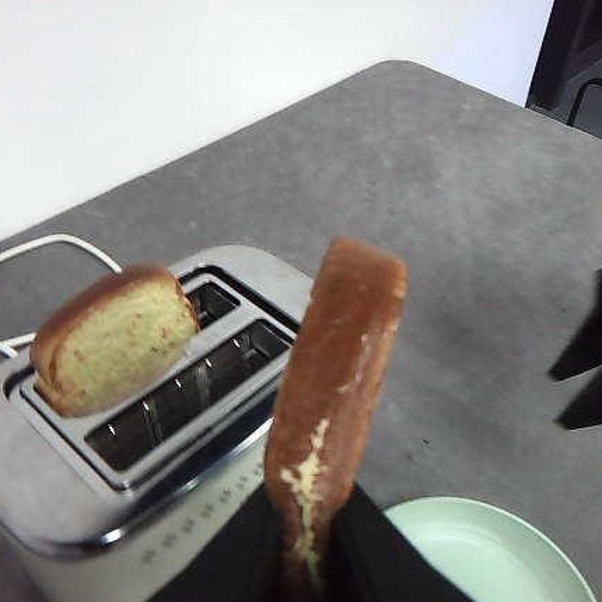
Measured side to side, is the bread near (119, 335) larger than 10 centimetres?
no

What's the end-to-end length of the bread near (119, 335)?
10.6 centimetres

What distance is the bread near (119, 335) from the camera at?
39.1 centimetres

